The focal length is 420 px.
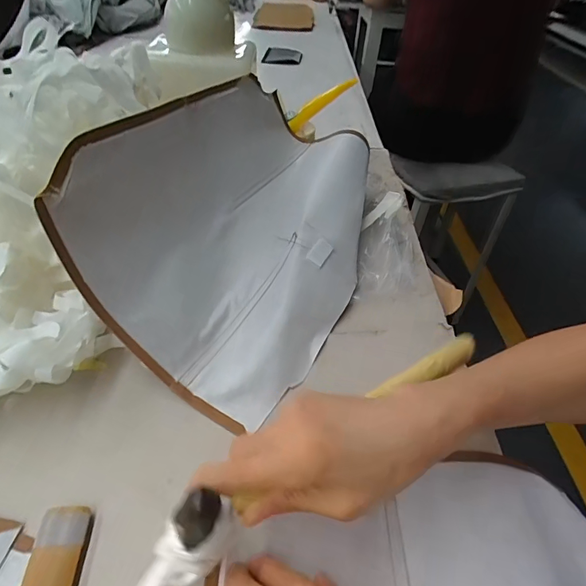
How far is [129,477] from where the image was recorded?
1.015 feet

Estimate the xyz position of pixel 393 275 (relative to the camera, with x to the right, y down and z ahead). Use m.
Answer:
(0.112, -0.019, 0.464)

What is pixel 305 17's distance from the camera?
1.65 metres

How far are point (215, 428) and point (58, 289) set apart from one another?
0.20 meters

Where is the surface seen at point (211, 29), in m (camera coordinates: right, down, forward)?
(-0.111, -0.360, 0.571)

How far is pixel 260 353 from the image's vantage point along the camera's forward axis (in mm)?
376

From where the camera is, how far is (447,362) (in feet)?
1.09

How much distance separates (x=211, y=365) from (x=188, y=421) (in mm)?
51

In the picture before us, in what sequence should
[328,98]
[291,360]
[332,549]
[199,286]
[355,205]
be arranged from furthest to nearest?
[328,98] > [355,205] > [199,286] > [291,360] > [332,549]

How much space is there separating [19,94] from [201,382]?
31.9cm

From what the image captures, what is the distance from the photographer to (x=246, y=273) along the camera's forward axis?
45.1cm

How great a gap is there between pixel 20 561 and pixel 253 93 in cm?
54.4

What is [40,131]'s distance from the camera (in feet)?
1.35

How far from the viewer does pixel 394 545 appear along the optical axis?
0.915 ft

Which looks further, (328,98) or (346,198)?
(328,98)

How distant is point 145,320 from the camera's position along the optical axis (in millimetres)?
366

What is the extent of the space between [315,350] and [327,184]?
25.6cm

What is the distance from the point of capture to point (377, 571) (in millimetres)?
269

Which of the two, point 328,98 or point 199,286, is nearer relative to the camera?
point 199,286

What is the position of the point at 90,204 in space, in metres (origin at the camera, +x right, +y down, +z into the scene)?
(-0.173, -0.076, 0.356)

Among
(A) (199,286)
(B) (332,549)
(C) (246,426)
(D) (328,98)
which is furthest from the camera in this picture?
(D) (328,98)

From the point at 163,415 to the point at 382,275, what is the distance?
267mm
